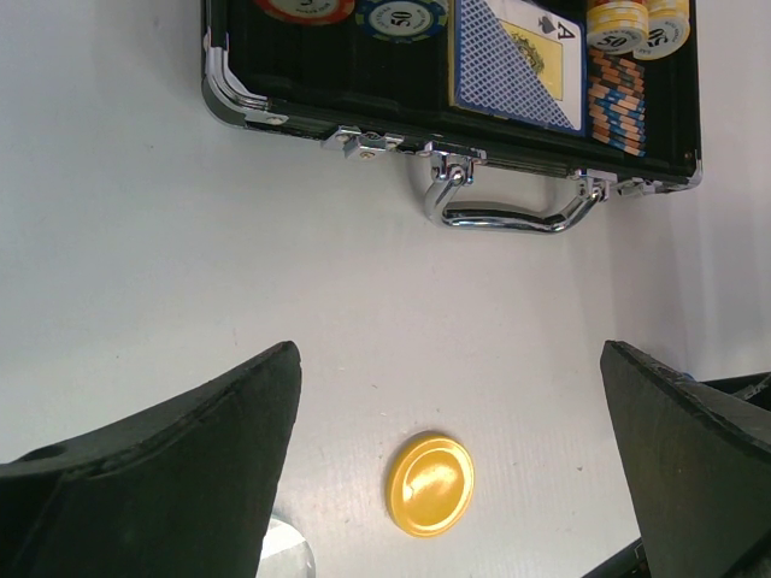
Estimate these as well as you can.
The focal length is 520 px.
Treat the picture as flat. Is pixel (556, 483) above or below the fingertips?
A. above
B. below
B.
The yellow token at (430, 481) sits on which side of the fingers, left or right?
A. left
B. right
A.
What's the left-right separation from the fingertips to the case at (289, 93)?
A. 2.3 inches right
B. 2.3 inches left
B.
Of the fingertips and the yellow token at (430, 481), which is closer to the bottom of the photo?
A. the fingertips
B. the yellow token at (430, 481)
B.
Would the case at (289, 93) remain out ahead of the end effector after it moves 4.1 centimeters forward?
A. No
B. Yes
B.
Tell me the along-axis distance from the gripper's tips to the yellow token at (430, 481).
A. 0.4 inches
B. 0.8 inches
A.
